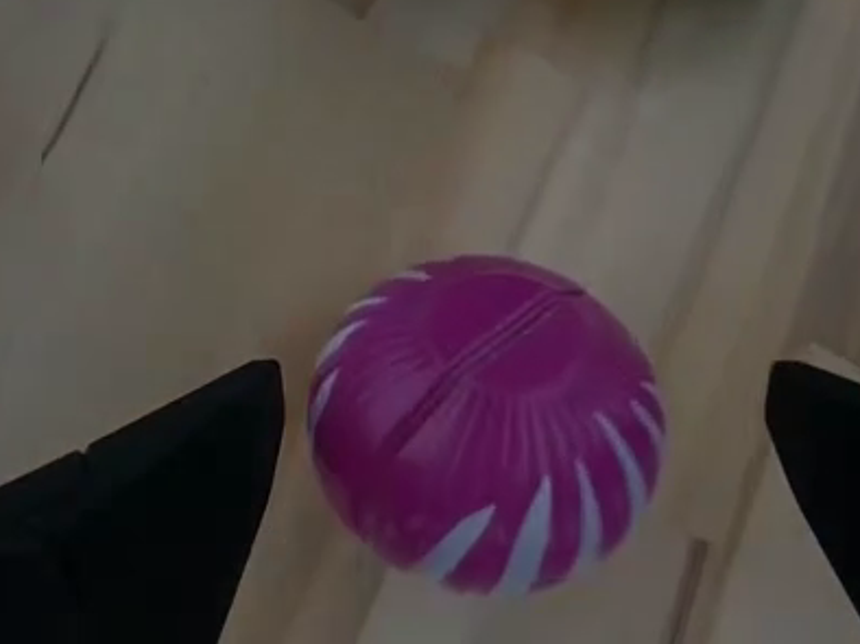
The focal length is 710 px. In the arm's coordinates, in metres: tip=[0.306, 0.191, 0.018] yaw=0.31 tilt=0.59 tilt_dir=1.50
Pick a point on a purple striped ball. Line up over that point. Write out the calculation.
Purple striped ball: at (487, 422)
Where the gripper would land: (531, 403)
Error right in the image ≈ -0.010 m
Error up in the image ≈ -0.003 m
Image right, in the arm's axes = (cos(yaw), sin(yaw)) = (cos(0.31), sin(0.31)) = (0.952, 0.305)
Image up, in the arm's axes = (-sin(yaw), cos(yaw)) = (-0.305, 0.952)
Move = error right × image right + error up × image up = -0.010 × (0.952, 0.305) + (-0.003) × (-0.305, 0.952) = (-0.009, -0.006) m
Target = tip + move = (0.306, 0.191) + (-0.009, -0.006) = (0.297, 0.185) m
Distance to move = √((-0.009)² + (-0.006)²) = 0.011 m
Already lined up (within 0.02 m)? 0.011 < 0.02, so yes
